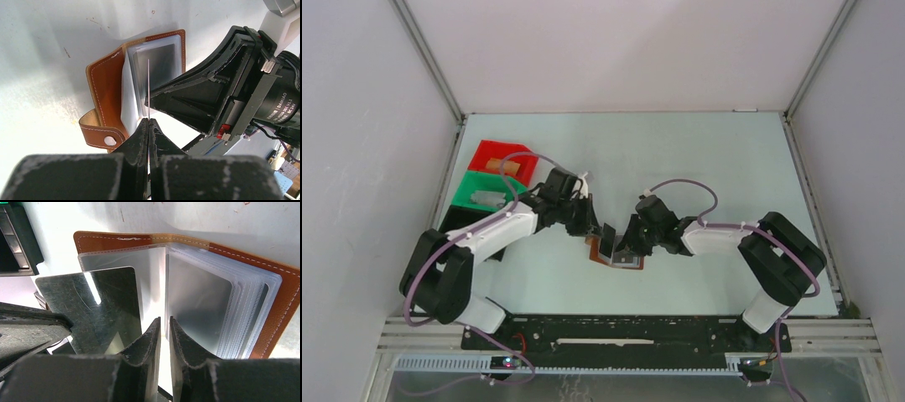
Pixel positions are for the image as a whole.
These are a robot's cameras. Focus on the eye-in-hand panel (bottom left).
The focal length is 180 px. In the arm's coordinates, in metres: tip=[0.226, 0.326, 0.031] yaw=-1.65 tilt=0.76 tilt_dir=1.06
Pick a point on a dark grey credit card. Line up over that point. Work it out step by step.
Dark grey credit card: at (97, 306)
Spot straight below the gripper: (180, 310)
Offset right in the image ≈ -0.026 m
Offset up in the image ≈ 0.026 m
Image right, in the arm's axes = (cos(yaw), sin(yaw)) = (cos(-1.65), sin(-1.65)) = (-0.079, -0.997)
Image up, in the arm's axes = (-sin(yaw), cos(yaw)) = (0.997, -0.079)
Move = offset right * image right + offset up * image up = -0.026 * (-0.079, -0.997) + 0.026 * (0.997, -0.079) = (0.028, 0.024) m
Goal = tip + move = (0.226, 0.326) + (0.028, 0.024) = (0.254, 0.350) m
Distance to move = sqrt(0.028^2 + 0.024^2) = 0.037 m
Lined up already (within 0.02 m)? 0.037 >= 0.02, so no
